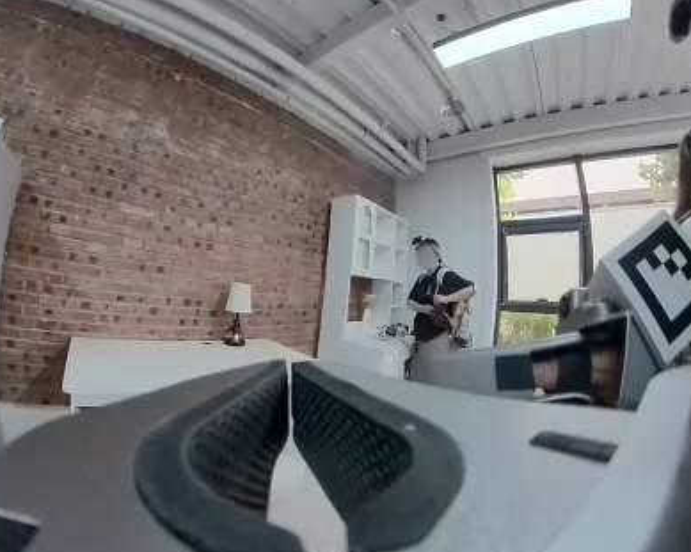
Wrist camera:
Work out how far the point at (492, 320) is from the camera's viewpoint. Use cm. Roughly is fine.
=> The depth is 275 centimeters.
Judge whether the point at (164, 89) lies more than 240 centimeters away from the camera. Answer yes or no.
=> No
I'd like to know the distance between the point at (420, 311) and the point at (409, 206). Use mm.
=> About 1582 millimeters, straight-line.
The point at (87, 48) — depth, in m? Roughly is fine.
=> Around 0.69 meters.
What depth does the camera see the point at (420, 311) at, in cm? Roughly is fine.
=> Estimated at 222 centimeters.
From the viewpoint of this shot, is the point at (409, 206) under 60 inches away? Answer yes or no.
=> No
